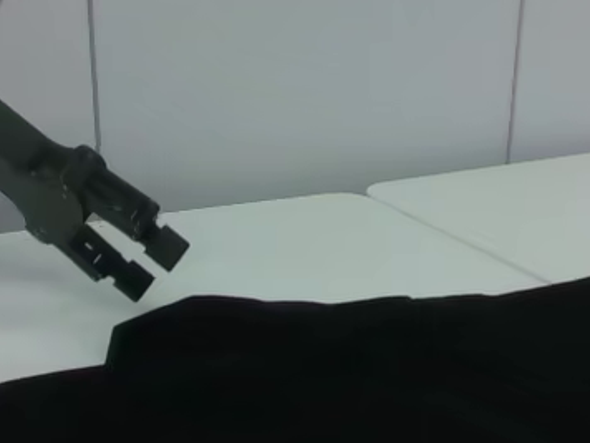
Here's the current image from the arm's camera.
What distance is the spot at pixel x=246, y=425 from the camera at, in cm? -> 46 cm
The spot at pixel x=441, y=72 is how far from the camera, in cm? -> 93 cm
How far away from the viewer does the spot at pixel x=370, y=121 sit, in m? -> 0.92 m
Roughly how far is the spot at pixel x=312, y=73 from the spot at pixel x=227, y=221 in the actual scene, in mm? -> 175 mm
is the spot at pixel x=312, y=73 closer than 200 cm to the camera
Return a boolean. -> true
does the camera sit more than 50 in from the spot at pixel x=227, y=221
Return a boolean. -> false
